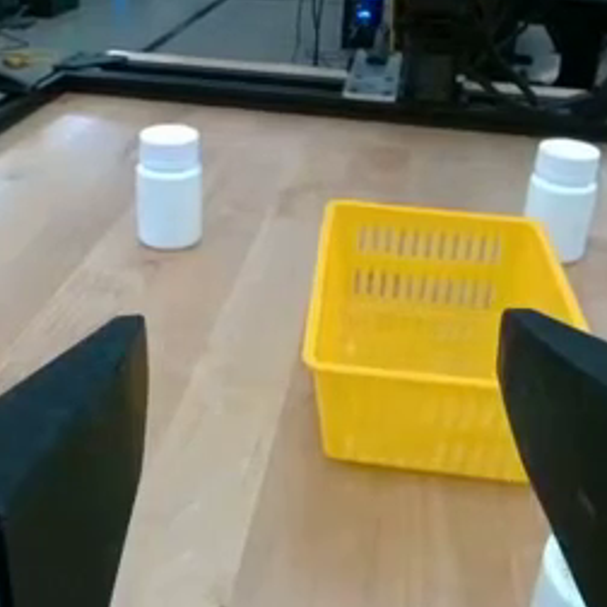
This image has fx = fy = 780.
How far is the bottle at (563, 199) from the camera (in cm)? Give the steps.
Actual size: about 4.0 cm
Edge pixels: (528, 192), (594, 206)
Size in the image = sqrt((594 - 528)^2 + (206 - 192)^2) = 67 px
Depth = focal length * actual size / size in the image = 780 * 4.0 / 67 = 46.6 cm
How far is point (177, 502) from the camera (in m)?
0.31
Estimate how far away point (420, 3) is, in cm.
69.9
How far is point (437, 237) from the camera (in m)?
0.42
